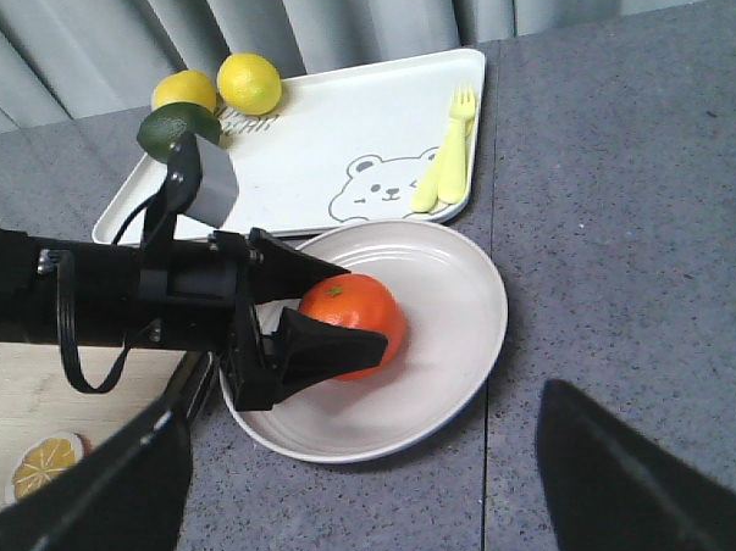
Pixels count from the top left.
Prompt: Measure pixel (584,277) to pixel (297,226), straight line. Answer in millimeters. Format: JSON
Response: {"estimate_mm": 234}

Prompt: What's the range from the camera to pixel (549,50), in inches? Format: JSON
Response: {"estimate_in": 24.0}

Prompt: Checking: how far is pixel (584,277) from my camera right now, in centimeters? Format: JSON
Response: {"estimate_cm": 40.5}

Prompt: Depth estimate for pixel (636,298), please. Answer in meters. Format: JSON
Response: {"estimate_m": 0.382}

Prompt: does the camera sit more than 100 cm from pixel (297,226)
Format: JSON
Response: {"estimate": false}

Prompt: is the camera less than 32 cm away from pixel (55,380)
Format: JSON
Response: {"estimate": false}

